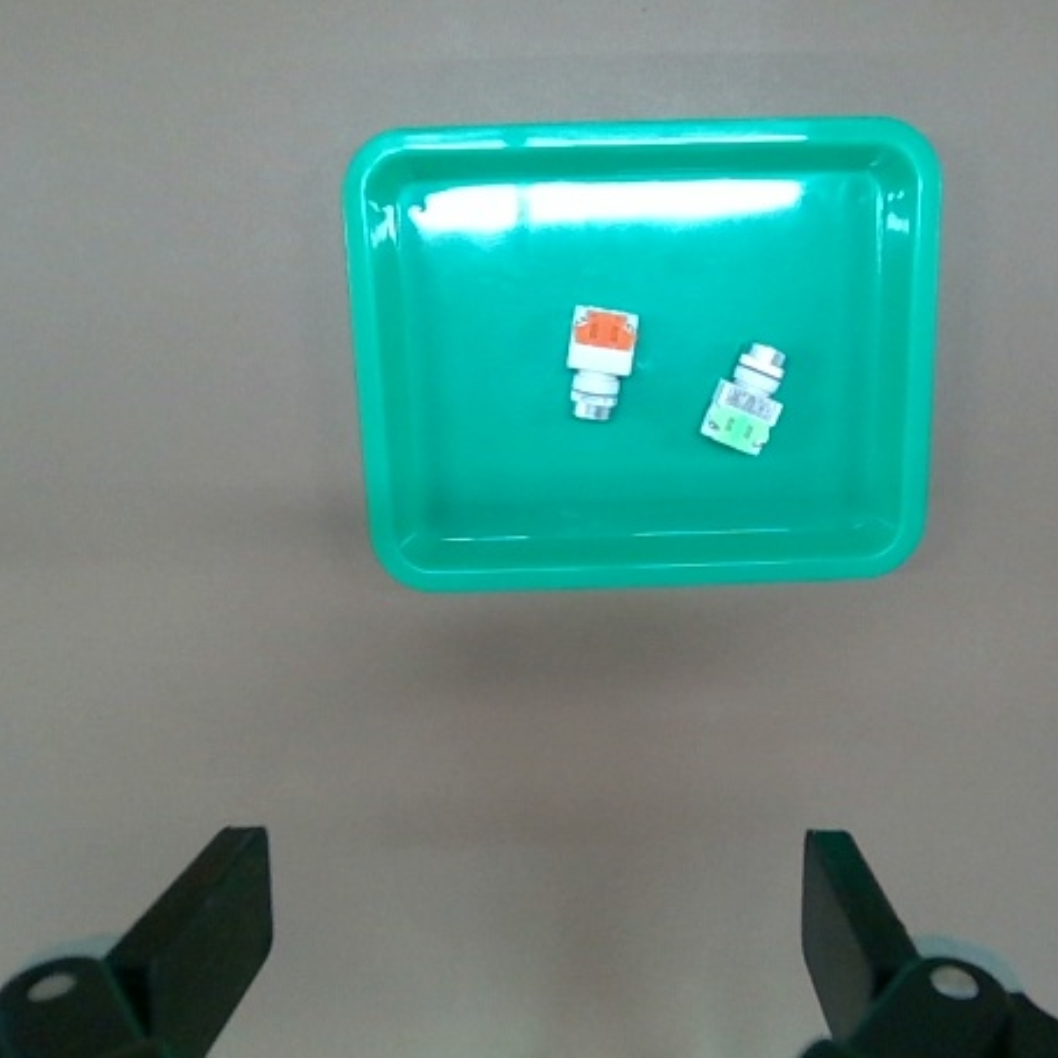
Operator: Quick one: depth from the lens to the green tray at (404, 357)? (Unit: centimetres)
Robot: That's 53.6 cm.
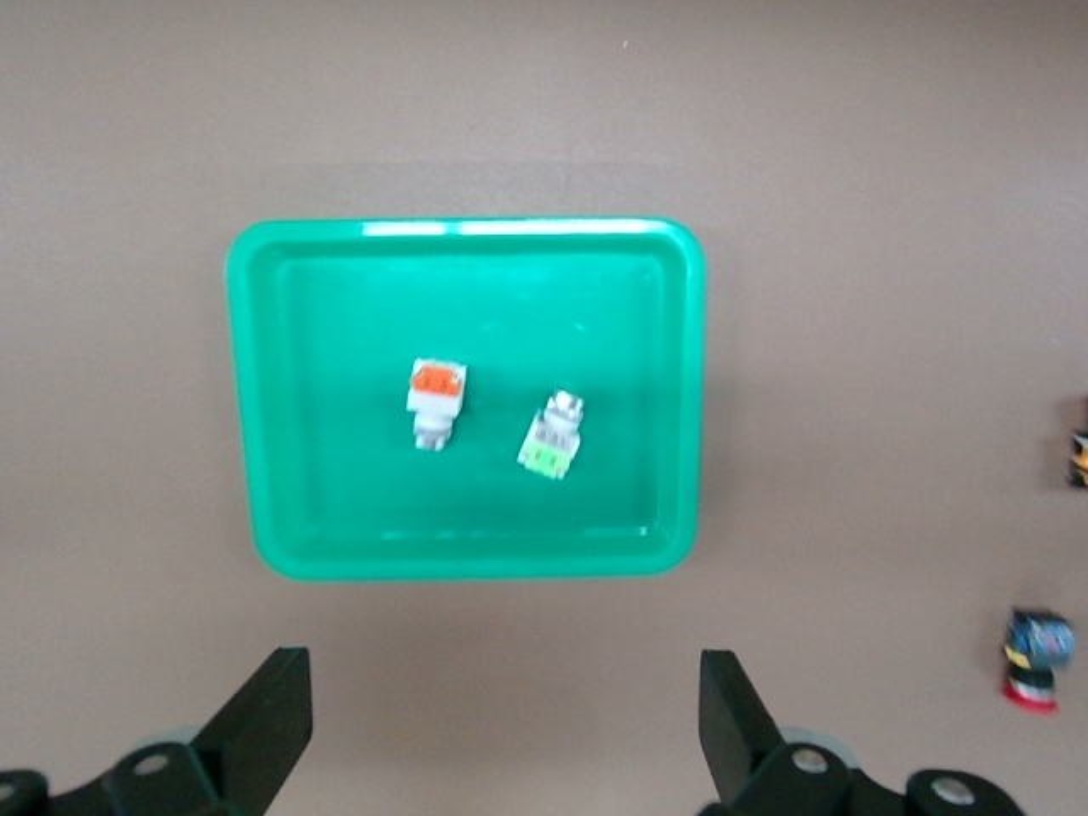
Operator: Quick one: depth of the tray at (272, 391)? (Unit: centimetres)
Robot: That's 48.2 cm.
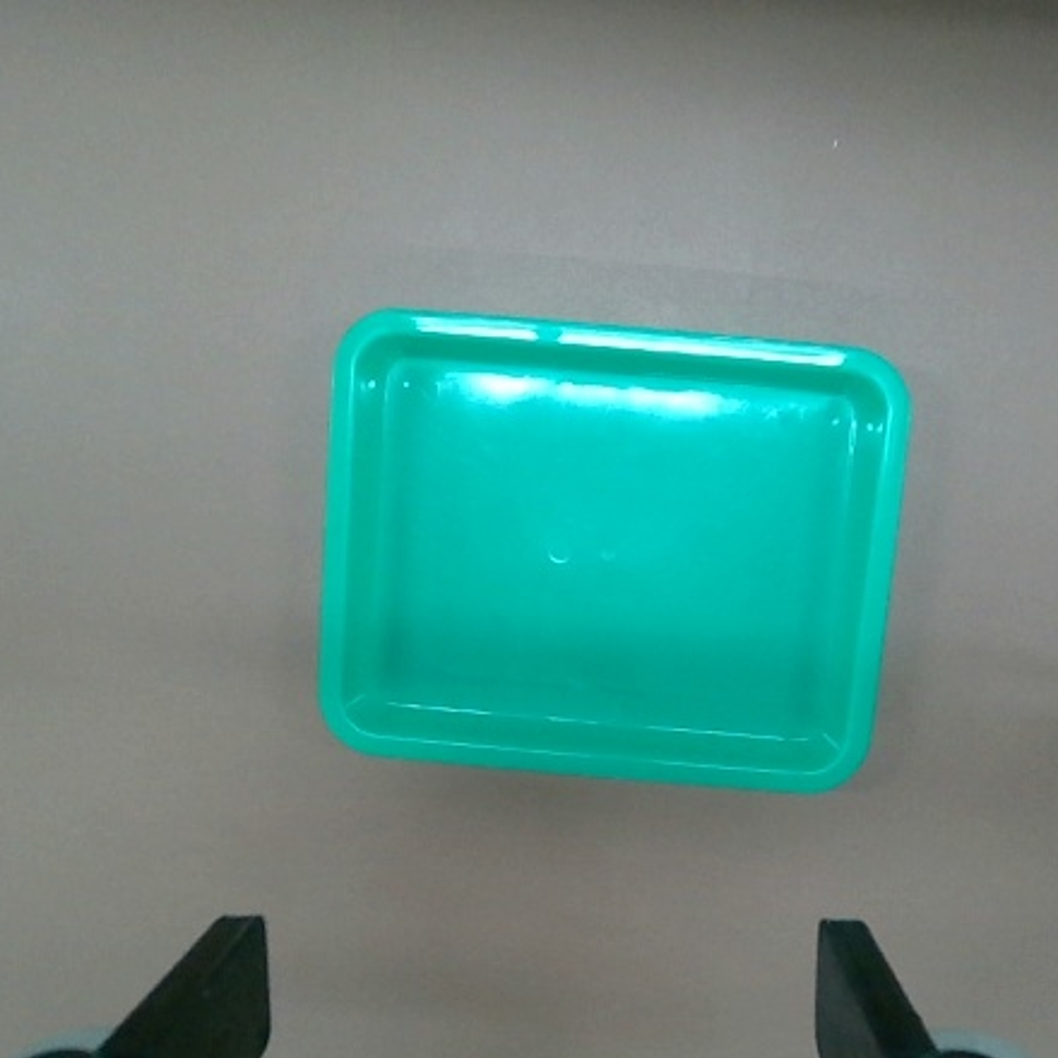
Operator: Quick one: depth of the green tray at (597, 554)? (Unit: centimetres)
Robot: That's 57.2 cm.
